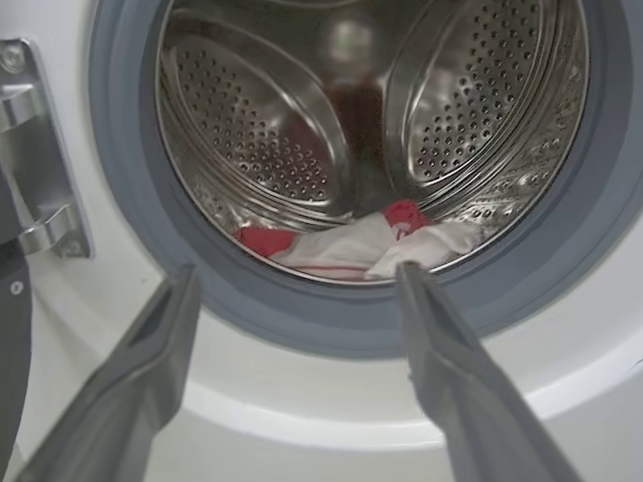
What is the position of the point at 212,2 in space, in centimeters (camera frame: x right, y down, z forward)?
(-13.4, -29.1, 60.5)

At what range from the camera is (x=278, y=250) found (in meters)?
0.551

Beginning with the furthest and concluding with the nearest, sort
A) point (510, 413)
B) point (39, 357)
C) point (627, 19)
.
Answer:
1. point (39, 357)
2. point (627, 19)
3. point (510, 413)

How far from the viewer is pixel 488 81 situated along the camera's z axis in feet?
2.190

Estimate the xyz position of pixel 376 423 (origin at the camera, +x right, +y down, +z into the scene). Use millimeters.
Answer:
(45, 152, 411)

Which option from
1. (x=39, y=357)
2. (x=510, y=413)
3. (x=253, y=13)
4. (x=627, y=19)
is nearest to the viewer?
(x=510, y=413)

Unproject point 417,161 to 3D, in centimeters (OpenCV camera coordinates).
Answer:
(13.5, -11.3, 71.5)

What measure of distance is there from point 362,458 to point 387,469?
0.026m

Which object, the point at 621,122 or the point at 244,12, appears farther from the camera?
the point at 244,12

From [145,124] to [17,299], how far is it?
0.422 ft

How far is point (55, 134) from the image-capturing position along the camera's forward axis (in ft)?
0.965

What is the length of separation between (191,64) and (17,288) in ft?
1.493

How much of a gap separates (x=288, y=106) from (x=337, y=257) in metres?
0.266

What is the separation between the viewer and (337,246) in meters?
0.512

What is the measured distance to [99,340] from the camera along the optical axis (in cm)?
36.3

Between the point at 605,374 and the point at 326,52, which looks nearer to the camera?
the point at 605,374

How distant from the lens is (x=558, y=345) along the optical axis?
370mm

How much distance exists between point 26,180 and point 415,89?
1.644ft

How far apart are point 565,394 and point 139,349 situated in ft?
1.233

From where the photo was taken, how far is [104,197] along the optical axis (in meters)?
0.321

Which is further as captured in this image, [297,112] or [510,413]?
[297,112]

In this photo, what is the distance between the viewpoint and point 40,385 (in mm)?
377

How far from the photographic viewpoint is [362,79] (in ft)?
2.151
